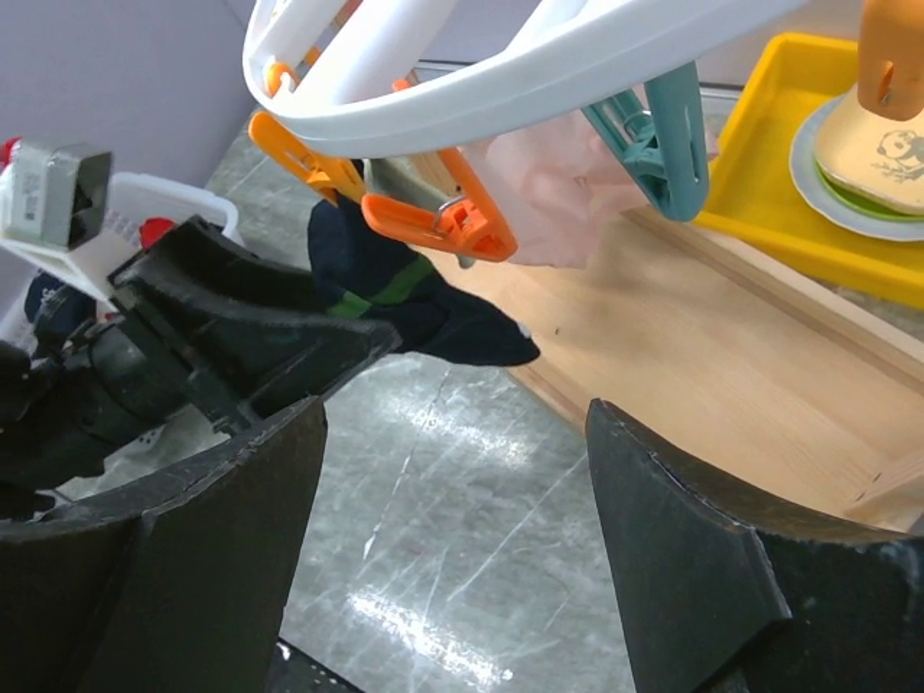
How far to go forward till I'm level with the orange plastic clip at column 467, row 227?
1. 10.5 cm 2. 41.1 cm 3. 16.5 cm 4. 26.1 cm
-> 1. 10.5 cm
